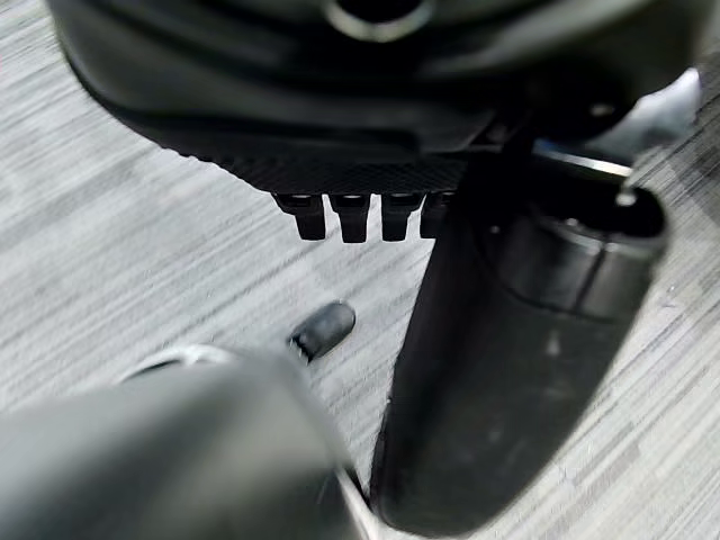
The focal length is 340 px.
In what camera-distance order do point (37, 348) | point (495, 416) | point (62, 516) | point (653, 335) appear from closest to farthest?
point (495, 416) < point (62, 516) < point (37, 348) < point (653, 335)

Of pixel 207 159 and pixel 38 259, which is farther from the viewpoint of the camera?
pixel 38 259

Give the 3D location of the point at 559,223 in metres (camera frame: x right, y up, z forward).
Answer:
(0.025, 0.009, 0.046)

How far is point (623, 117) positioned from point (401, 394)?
2.45 inches

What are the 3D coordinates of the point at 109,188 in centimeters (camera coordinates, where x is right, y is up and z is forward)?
(-45.4, 16.6, 57.7)

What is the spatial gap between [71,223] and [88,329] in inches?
7.05

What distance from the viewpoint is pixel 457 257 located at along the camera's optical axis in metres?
0.06

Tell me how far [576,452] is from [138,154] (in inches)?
37.78

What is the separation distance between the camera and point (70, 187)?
0.57 m

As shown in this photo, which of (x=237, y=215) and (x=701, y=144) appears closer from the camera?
(x=237, y=215)

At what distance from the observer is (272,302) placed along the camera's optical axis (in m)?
0.59

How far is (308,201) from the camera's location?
126 mm

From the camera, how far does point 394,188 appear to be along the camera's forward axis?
8.2 centimetres

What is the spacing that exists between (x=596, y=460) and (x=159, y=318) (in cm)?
83.1

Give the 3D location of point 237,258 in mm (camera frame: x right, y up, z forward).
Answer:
(-242, 48, 592)

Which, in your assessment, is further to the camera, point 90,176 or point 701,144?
point 701,144

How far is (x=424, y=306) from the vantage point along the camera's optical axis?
0.215 ft

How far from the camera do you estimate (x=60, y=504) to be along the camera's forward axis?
139 millimetres

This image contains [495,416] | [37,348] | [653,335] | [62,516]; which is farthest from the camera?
[653,335]

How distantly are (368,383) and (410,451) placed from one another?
541mm

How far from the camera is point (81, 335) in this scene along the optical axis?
548 millimetres

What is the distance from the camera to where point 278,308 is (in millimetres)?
590

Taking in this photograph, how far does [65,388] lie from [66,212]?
288 mm
